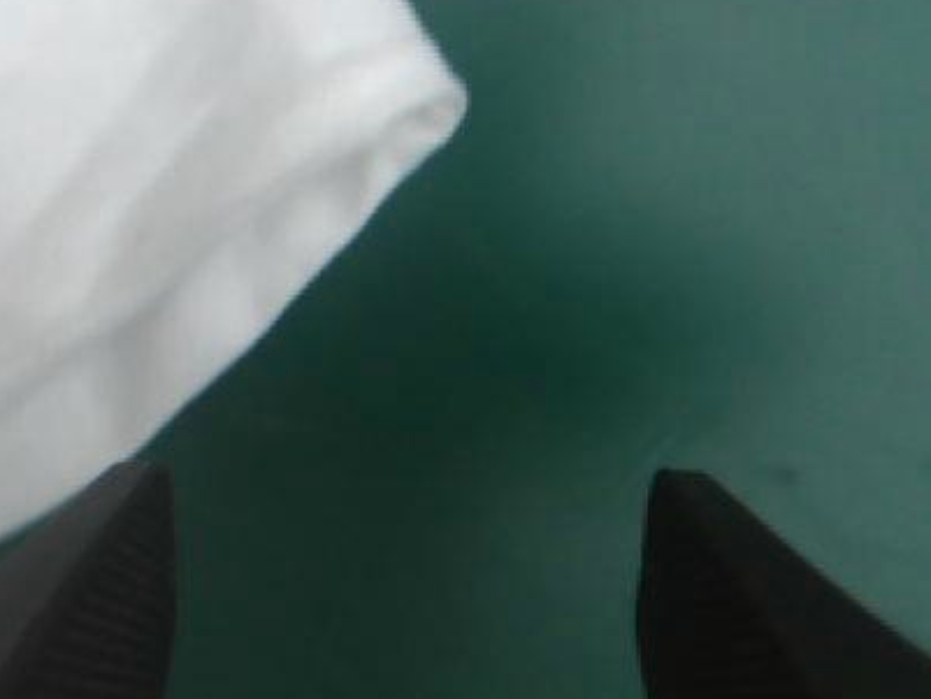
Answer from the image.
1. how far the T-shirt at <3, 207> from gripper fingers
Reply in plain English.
The T-shirt at <3, 207> sits 6.9 cm from the gripper's fingertips.
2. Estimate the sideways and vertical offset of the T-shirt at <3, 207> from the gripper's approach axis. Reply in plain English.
Aligning the claw with the T-shirt at <3, 207> in the tool frame takes 5.2 cm to the left and 2.6 cm up.
